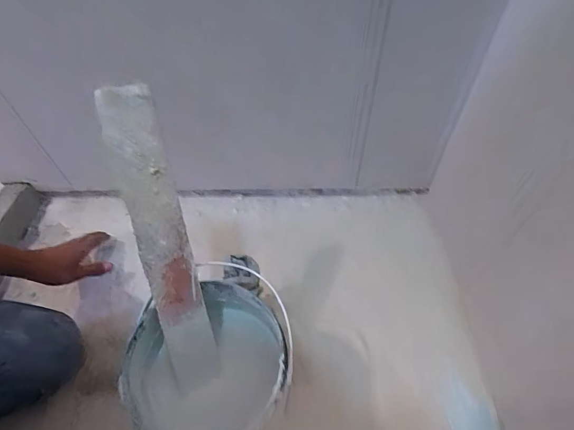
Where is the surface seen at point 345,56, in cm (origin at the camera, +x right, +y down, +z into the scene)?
(6.5, -17.6, 38.1)

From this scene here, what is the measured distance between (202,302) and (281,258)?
27.5 centimetres

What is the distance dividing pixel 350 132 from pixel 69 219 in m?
0.619

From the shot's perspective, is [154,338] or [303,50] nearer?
[303,50]

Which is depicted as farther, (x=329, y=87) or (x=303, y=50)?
(x=329, y=87)

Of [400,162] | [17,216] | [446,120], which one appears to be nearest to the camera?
[446,120]

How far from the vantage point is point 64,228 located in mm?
728

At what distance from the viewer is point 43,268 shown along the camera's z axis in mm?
519

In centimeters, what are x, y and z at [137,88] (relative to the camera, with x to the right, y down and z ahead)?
(-14.6, -12.4, 33.7)

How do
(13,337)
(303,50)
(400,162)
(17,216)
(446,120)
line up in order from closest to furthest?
(303,50) < (13,337) < (446,120) < (400,162) < (17,216)

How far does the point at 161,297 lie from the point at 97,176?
438 mm

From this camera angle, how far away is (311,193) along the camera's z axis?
2.469 feet

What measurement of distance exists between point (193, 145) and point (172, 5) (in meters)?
0.311

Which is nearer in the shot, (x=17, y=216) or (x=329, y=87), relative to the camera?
(x=329, y=87)

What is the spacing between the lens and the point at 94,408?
0.502 metres

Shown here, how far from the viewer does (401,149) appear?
0.640m

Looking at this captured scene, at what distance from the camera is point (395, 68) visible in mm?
430

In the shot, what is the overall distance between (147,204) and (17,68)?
0.375 metres

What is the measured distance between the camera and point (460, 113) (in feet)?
1.811

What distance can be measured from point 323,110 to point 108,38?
314mm

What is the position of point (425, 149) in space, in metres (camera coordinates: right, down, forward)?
(0.256, -0.122, 0.638)

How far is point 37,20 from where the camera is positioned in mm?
461

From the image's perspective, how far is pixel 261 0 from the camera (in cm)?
25.8
